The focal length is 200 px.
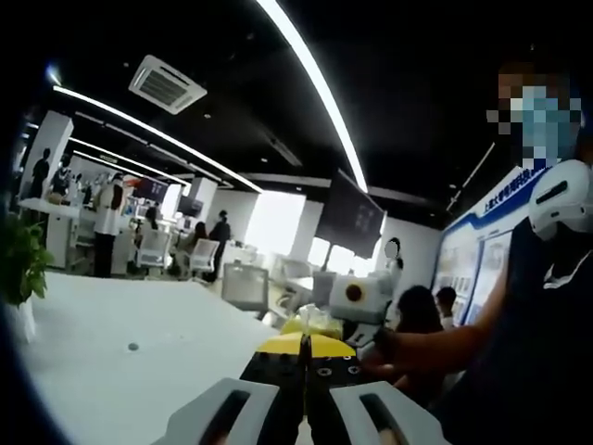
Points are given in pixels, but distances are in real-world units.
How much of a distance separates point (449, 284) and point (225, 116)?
4.560 metres

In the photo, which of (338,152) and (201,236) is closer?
(201,236)

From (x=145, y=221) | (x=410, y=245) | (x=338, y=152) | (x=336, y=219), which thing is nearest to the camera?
(x=336, y=219)

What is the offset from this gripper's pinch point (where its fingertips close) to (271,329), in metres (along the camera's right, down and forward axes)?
(-0.175, 0.395, 0.799)

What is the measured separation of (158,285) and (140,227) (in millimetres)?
2011

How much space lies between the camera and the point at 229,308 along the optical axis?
1.008 meters

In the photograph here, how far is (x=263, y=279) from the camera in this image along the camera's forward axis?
1.702 meters

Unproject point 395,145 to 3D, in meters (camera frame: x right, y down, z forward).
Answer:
(1.272, -1.396, 2.369)

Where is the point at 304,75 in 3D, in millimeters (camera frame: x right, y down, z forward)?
(-26, -1831, 1577)

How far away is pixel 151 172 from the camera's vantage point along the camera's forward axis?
5.010m

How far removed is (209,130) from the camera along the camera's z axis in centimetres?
300.9

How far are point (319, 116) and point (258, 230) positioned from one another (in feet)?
12.584

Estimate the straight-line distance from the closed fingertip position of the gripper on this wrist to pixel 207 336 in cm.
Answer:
73.1

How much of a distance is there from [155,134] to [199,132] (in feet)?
4.520

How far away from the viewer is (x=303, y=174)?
14.438 ft

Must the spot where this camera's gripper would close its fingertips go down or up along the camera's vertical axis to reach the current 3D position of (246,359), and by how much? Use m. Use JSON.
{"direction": "down", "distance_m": 0.377}

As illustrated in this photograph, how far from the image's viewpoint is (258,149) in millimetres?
3738

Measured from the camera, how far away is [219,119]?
103.07 inches

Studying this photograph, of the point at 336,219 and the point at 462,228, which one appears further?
the point at 462,228

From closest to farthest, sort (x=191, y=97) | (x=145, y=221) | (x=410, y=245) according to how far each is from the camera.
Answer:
1. (x=191, y=97)
2. (x=145, y=221)
3. (x=410, y=245)

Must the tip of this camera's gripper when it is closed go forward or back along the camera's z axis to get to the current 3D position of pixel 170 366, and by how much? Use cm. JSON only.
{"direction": "forward", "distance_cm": 26.1}

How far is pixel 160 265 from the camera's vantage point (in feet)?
7.236

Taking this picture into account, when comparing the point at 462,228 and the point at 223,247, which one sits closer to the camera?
the point at 462,228

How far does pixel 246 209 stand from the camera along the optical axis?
573.2cm

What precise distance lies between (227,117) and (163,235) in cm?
212.2

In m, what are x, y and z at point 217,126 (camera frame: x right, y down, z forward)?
(-1.645, -2.126, 2.879)

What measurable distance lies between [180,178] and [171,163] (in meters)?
0.880
